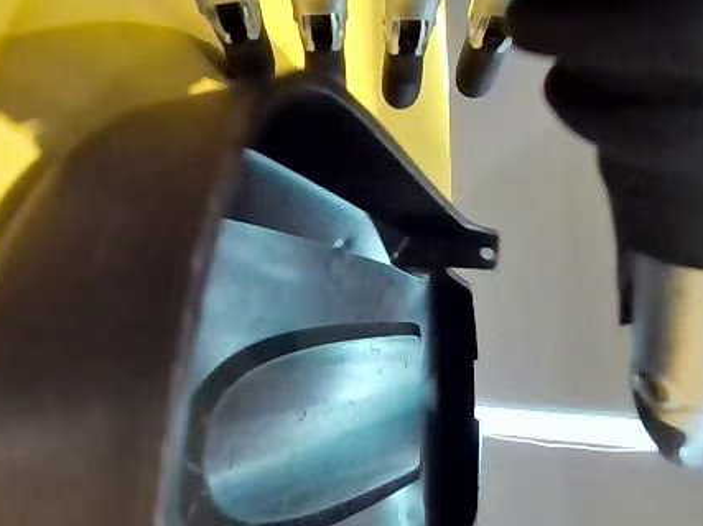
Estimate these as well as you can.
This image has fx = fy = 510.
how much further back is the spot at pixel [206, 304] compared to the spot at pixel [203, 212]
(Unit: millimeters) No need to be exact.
60 millimeters.

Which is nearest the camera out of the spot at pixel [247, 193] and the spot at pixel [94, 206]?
The spot at pixel [94, 206].

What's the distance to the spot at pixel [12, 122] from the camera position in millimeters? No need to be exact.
93 millimeters.

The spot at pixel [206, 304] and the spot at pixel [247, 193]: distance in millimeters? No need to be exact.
37 millimeters.

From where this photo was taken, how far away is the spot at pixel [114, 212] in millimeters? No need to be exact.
86 millimeters.

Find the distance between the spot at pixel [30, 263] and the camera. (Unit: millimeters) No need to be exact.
87 millimeters.

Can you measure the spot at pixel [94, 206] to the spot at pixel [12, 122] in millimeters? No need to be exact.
23 millimeters.

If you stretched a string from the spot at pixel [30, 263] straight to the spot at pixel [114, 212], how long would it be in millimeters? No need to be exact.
17 millimeters.

